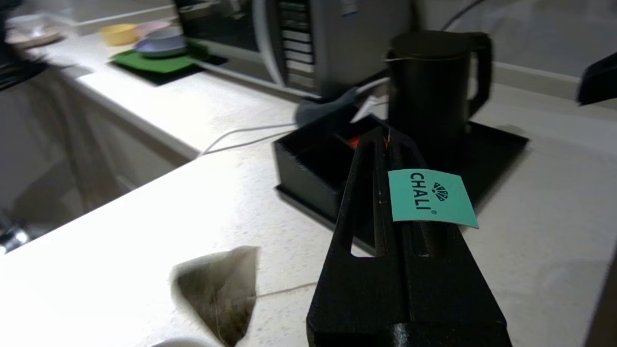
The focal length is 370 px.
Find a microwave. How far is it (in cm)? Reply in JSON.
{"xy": [293, 15], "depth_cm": 65.7}
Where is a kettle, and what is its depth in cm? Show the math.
Location: (433, 109)
Opposite edges: (439, 31), (439, 161)
Span in the image = 161 - 31 = 130 px
Actual span ≈ 19.1 cm
Depth = focal length * actual span / span in the image = 370 * 19.1 / 130 = 54.4 cm
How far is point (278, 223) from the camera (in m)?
0.495
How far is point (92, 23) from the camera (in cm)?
128.9
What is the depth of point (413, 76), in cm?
50.0
